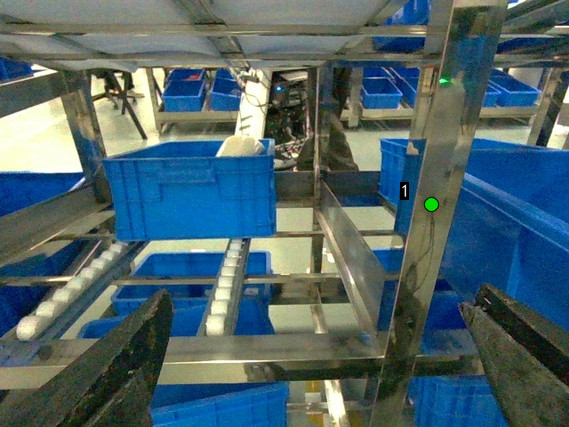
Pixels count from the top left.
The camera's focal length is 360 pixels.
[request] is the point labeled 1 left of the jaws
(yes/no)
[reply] No.
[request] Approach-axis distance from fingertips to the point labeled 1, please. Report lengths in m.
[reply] Approx. 0.206 metres.
